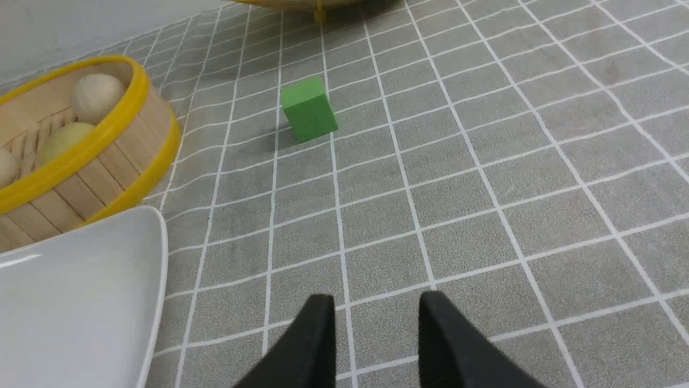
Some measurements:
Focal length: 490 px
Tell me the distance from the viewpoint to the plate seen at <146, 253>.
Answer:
33.7cm
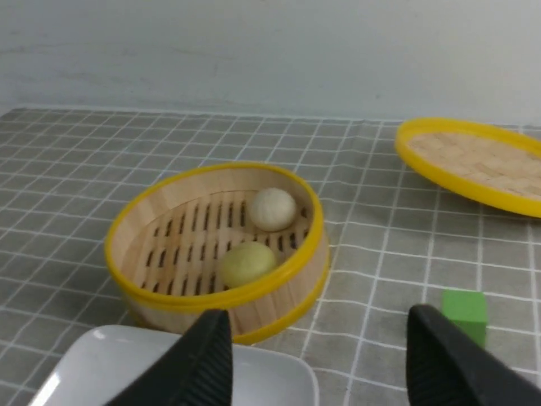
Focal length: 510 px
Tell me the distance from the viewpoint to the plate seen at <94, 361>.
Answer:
46.2cm
